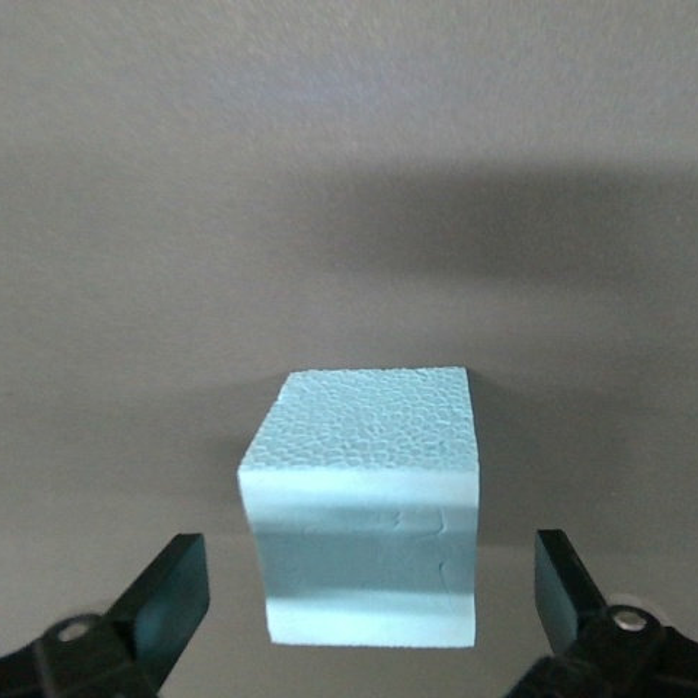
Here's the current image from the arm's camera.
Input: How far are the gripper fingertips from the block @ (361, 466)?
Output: 0.053 metres
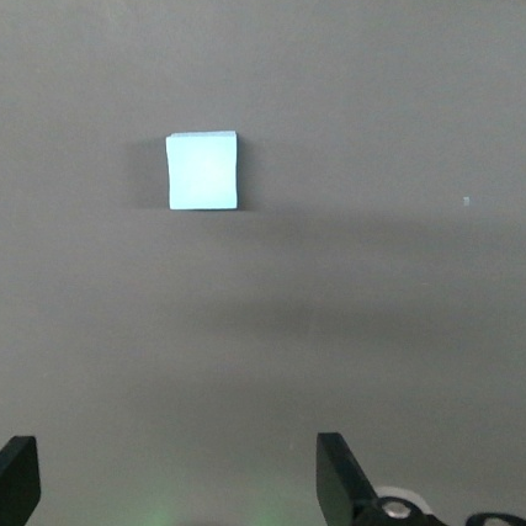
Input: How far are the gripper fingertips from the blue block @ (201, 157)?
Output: 0.317 metres
